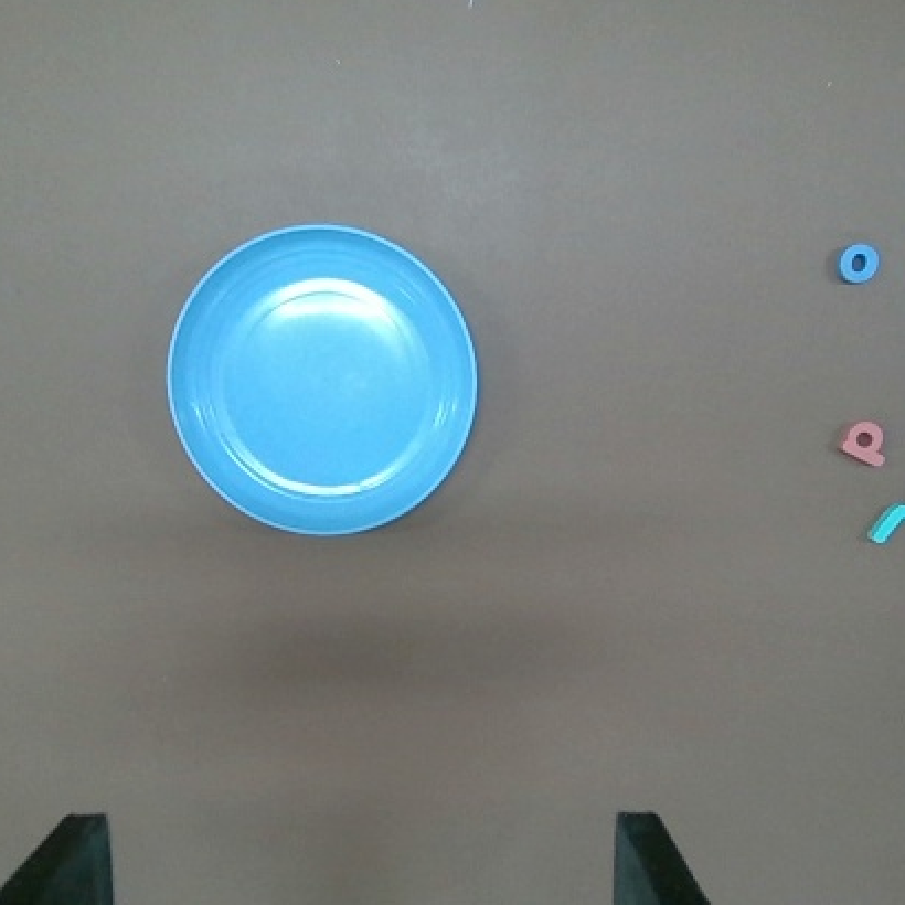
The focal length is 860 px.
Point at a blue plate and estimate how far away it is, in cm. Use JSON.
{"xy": [321, 360], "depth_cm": 56.0}
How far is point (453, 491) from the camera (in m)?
0.586
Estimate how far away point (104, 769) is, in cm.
62.2
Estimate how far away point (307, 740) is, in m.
0.620
